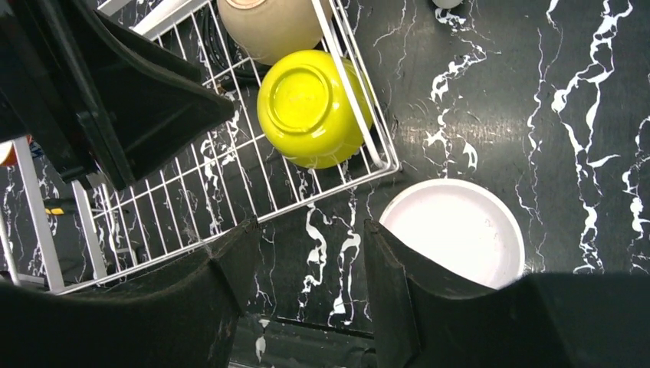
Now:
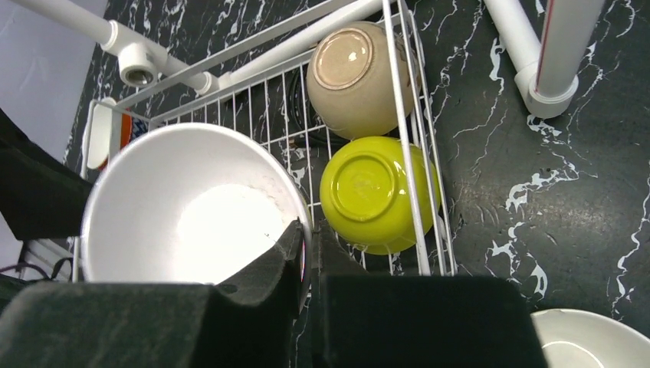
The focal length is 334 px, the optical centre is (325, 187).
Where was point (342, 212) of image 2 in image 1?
[284, 129]
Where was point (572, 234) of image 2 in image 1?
[489, 108]
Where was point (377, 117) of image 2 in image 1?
[298, 32]
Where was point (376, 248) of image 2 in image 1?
[324, 159]
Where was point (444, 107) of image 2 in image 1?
[360, 18]
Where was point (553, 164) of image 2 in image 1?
[464, 50]
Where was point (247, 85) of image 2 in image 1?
[156, 34]
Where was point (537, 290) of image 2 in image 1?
[470, 164]
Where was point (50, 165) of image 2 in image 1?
moved
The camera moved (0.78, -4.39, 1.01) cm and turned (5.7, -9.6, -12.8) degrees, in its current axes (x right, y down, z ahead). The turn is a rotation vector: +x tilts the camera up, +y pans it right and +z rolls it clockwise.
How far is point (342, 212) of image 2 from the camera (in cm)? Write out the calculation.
In image 1: (284, 129)
Lens distortion: small
With the camera's turn undone = (284, 129) rotated by (-5.7, 9.6, 12.8) degrees = (350, 161)
Shift in y = 161 - 212 = -51 px
Pixels from centre = 161 - 187 = -26 px
Depth = (focal length * move down - pixels from centre * move ahead) / shift = (334 * (-4.39) - (-26) * 1.01) / (-51) = (-1466.26 - (-26.26)) / (-51) = -1440 / (-51) = 28.2 cm
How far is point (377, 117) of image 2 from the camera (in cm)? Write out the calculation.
In image 1: (298, 32)
Lens distortion: small
With the camera's turn undone = (298, 32) rotated by (-5.7, 9.6, 12.8) degrees = (384, 73)
Shift in y = 73 - 117 = -44 px
Pixels from centre = 73 - 187 = -114 px
Depth = (focal length * move down - pixels from centre * move ahead) / shift = (334 * (-4.39) - (-114) * 1.01) / (-44) = (-1466.26 - (-115.14)) / (-44) = -1351.12 / (-44) = 30.7 cm
